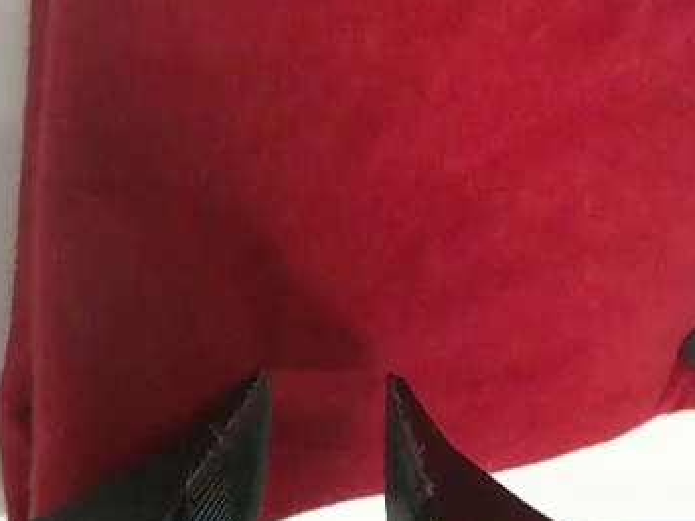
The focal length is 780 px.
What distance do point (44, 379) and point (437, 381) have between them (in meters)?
0.089

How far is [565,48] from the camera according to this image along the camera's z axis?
0.505ft

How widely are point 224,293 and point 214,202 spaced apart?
0.017m

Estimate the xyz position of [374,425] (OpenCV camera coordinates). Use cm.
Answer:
(0.6, 3.6, 17.0)

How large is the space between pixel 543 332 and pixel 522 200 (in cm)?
4.0

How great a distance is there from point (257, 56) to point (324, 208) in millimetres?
30

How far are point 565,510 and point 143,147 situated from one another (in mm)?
203

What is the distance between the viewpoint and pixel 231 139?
0.397ft

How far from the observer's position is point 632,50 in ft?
0.542

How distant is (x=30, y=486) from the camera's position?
12.2 cm

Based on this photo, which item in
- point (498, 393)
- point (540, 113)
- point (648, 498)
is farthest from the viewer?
point (648, 498)

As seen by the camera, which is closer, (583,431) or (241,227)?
(241,227)

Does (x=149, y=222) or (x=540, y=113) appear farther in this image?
(x=540, y=113)

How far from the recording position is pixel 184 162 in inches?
4.65

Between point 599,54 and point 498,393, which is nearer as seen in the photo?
point 599,54

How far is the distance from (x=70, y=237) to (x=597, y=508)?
0.738 ft

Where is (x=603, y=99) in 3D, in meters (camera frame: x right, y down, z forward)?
(0.055, -0.034, 0.167)

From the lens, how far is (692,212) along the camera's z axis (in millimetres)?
206

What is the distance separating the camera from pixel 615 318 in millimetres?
206

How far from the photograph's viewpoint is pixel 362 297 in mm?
151

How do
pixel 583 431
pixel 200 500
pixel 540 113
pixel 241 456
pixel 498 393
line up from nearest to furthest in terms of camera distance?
pixel 200 500
pixel 241 456
pixel 540 113
pixel 498 393
pixel 583 431

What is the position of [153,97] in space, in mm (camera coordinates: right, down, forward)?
(-27, -23, 111)

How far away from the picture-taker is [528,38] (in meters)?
0.147
